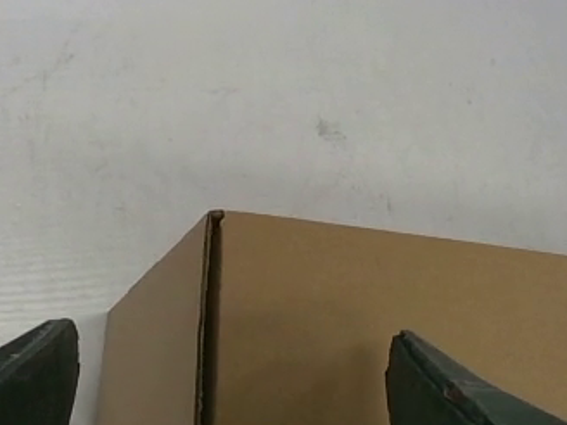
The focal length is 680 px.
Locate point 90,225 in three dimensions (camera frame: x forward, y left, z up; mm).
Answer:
(331, 95, -6)

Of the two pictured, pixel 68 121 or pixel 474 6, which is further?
pixel 474 6

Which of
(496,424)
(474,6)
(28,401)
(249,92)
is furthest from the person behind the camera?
(474,6)

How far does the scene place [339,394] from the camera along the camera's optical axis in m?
0.17

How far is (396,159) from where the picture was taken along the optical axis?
41.5 cm

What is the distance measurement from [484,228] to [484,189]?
0.03 meters

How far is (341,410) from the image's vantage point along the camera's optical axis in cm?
16.8

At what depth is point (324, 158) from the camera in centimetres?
39.5

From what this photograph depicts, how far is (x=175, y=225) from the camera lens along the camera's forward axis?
34.8 cm

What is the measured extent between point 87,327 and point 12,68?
0.436ft

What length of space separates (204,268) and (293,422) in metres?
0.04

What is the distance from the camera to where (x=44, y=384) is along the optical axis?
0.412ft

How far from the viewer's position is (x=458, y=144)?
0.44 meters

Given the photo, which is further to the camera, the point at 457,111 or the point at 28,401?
the point at 457,111

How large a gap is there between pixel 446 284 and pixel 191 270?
0.233 ft

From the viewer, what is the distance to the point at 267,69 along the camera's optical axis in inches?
15.49

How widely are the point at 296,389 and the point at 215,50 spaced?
25.8 cm

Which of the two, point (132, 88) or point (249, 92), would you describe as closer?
point (132, 88)

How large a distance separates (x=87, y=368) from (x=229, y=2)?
0.22m

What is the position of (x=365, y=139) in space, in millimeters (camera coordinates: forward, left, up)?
(409, -48, 43)

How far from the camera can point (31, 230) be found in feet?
1.05

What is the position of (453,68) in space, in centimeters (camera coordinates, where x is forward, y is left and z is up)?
(45.1, -10.9, 9.2)

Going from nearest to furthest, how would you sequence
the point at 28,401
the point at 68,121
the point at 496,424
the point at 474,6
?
the point at 496,424 → the point at 28,401 → the point at 68,121 → the point at 474,6
